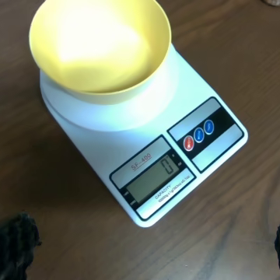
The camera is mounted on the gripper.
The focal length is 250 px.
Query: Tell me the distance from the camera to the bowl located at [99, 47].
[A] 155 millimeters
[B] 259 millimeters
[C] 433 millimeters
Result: [B] 259 millimeters
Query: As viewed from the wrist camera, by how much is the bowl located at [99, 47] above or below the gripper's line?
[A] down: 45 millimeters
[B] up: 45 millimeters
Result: [B] up: 45 millimeters
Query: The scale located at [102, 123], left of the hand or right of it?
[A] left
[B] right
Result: [A] left
